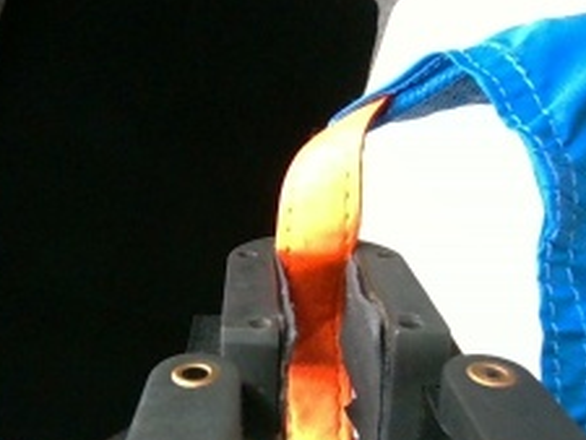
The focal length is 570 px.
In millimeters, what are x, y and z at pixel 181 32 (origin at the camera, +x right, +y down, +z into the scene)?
(-237, -393, 1198)

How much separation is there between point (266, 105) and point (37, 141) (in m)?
0.51

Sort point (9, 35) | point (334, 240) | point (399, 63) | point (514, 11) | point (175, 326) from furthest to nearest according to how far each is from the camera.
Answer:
point (175, 326) > point (9, 35) > point (399, 63) > point (514, 11) > point (334, 240)

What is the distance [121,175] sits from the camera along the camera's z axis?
3.797 ft

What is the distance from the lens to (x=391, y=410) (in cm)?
8.1

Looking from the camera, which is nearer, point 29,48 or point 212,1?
point 29,48

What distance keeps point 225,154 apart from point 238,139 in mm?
48

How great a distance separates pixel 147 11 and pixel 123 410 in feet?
2.81

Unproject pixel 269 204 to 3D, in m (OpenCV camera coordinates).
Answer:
(-0.058, -0.035, 1.347)

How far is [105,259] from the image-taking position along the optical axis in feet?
3.80

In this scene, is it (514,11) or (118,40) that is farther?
(118,40)

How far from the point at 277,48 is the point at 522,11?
87.9 centimetres

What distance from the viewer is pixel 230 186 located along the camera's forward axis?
4.228ft

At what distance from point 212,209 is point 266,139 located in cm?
21.2

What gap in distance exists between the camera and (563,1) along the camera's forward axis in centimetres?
47.3

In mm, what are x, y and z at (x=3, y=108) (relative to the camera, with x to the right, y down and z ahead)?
(-539, -208, 1031)

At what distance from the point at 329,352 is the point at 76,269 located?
110.9 cm

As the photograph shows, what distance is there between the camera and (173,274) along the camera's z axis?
124.1cm

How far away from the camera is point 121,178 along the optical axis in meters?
1.16

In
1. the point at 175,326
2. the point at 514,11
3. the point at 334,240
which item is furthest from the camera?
the point at 175,326

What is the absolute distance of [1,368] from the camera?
1.07m

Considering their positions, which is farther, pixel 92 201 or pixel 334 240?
pixel 92 201

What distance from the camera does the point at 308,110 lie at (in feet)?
4.54
